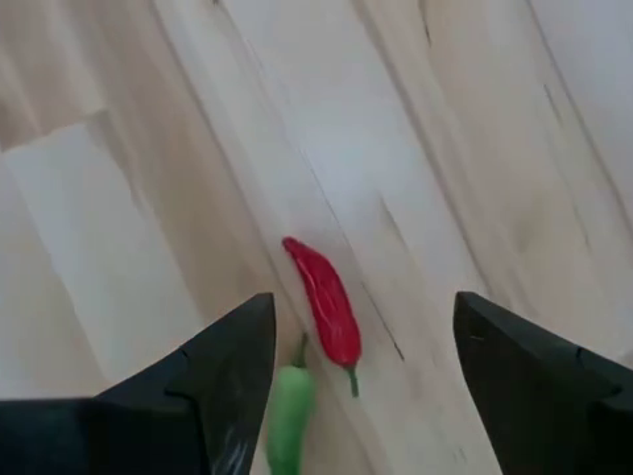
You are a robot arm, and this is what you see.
(1) Of the spot at column 153, row 99 and the spot at column 571, row 420, which lies nearer to the camera? Format: JSON
Solution: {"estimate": "spot at column 571, row 420"}
(2) Is the spot at column 165, row 227 less than 3 inches from the camera? Format: JSON
Solution: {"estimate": false}
(3) Depth estimate for the spot at column 499, row 168, please. I need it in inches. Format: JSON
Solution: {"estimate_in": 7.1}
(4) Could you estimate how far the spot at column 479, row 358 is from the camera in inches? Format: JSON
Solution: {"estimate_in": 3.5}
(5) How far does the spot at column 431, row 124 lie from the point of view of this shot in inches? Format: JSON
Solution: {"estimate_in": 7.1}
